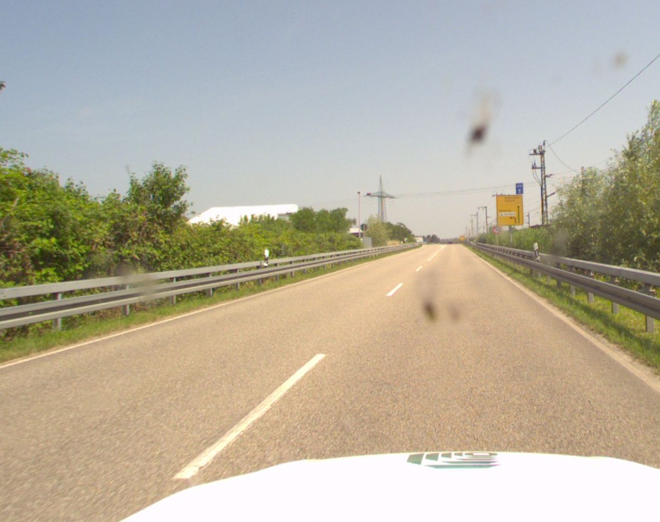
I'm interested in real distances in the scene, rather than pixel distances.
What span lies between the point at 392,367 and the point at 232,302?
8.60 metres

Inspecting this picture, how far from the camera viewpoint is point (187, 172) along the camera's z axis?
1699 cm

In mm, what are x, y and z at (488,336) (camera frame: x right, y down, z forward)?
(2440, 1132, 8188)

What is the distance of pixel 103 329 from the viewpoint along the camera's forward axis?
10.5m

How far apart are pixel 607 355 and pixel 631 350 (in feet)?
1.21

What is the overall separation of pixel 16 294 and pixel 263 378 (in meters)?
5.18

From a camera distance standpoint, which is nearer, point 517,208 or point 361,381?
point 361,381

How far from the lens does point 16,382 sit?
7.04 meters

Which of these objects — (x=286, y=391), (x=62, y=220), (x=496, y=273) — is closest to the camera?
(x=286, y=391)

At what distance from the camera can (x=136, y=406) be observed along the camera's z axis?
5669 millimetres

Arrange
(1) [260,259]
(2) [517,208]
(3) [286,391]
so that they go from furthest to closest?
1. (2) [517,208]
2. (1) [260,259]
3. (3) [286,391]

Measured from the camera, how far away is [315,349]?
7.98 meters

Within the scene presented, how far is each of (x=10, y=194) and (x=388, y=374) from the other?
858 cm

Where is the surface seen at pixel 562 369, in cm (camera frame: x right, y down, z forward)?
(265, 122, 596)

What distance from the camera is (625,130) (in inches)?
571

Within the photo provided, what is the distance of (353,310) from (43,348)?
5.32m

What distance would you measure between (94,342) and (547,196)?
52.8 m

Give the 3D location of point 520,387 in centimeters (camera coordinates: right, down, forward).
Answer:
(194, 127, 540)

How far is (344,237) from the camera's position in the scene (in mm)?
42281

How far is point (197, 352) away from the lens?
822 centimetres

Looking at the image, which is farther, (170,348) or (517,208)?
(517,208)

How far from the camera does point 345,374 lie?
6.42 metres

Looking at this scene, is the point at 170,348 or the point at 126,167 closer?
the point at 170,348
